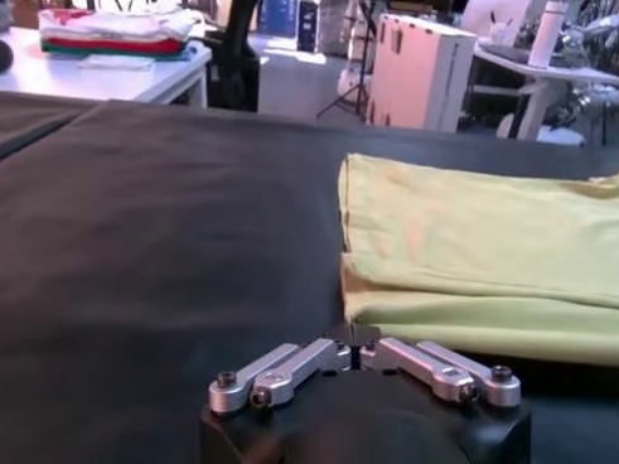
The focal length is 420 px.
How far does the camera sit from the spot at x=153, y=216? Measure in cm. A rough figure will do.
About 37 cm
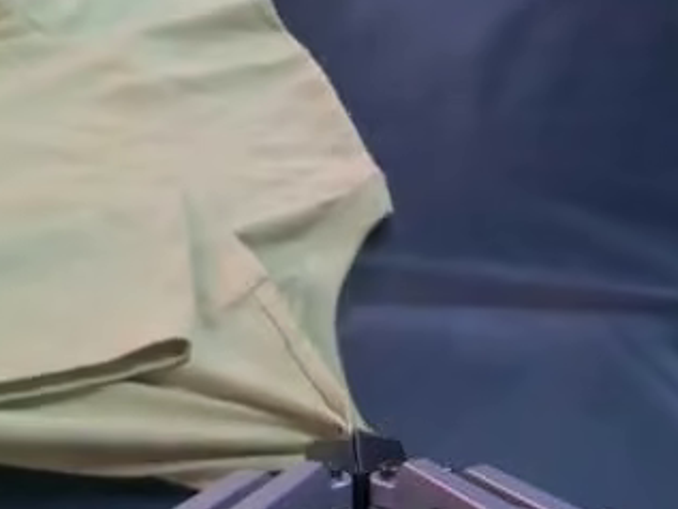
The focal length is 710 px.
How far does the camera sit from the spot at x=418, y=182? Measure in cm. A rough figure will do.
About 36 cm
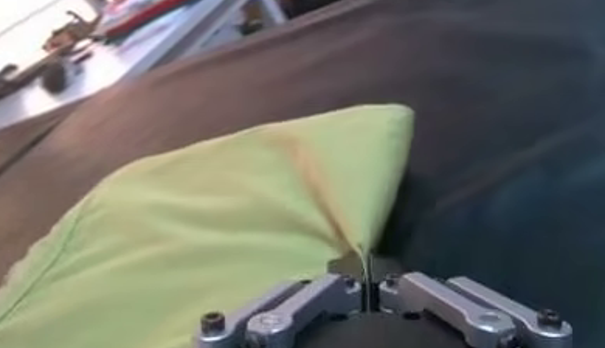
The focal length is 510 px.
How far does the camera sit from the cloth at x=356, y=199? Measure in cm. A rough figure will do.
About 25 cm
